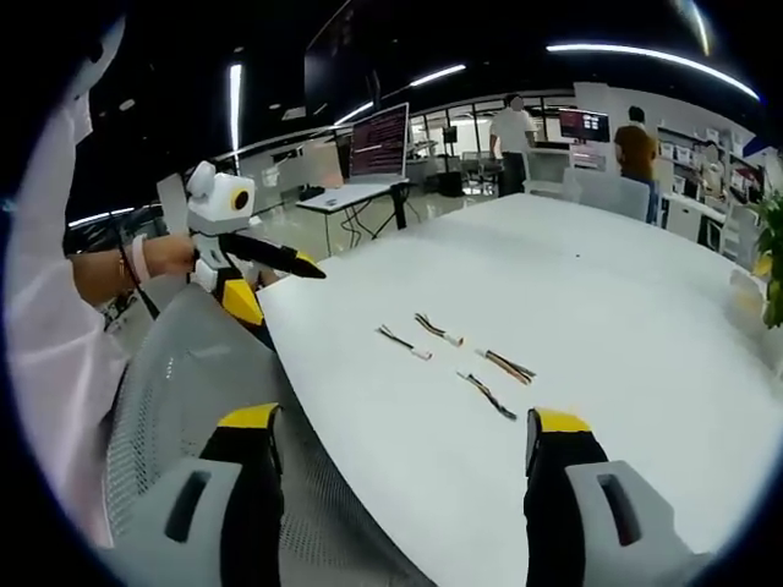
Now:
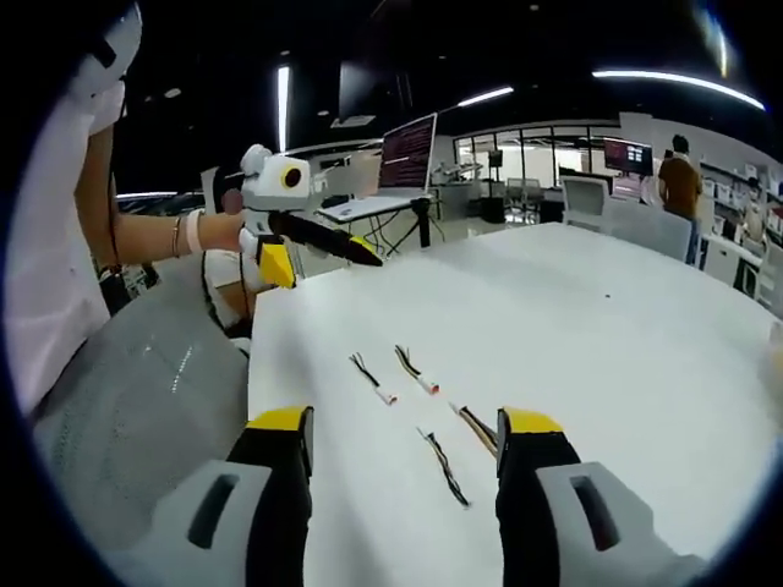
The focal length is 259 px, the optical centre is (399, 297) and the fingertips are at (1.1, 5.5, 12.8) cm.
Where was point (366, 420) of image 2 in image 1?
[408, 374]
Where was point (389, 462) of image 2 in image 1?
[444, 402]
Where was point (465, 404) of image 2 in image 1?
[487, 348]
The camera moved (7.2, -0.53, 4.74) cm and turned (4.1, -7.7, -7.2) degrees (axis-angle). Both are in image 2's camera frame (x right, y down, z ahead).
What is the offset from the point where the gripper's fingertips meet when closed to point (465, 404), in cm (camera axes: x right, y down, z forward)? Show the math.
Match in image 1: (487, 348)
Lens distortion: small
Without the rotation = (487, 348) rotated by (-4.1, 7.7, 7.2) degrees = (521, 385)
Disparity in x = 521 - 465 = 56 px
Pixels from centre = 521 - 399 = 122 px
Depth = (focal length * move right - pixels from centre * move ahead) / disparity = (259 * 7.2 - 122 * 4.74) / 56 = (1864.8 - 578.28) / 56 = 1286.52 / 56 = 23.0 cm
Right of the camera ~ 6.4 cm
Down from the camera ~ 10.4 cm
From the fingertips = (right, down, depth) - fingertips = (6.4, 10.4, 23.0) - (1.1, 5.5, 12.8) = (5.3, 4.9, 10.2) cm
If I closed now, would that point be between the fingertips? no
